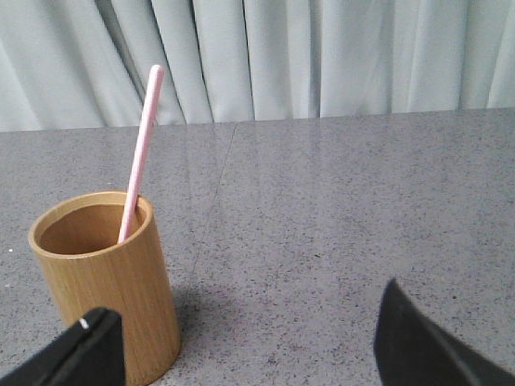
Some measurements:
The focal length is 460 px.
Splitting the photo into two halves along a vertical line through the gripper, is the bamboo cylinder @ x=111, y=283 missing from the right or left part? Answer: right
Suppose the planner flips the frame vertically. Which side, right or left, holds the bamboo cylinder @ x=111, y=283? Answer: left
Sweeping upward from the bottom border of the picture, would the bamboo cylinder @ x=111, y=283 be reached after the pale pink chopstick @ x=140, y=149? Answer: no
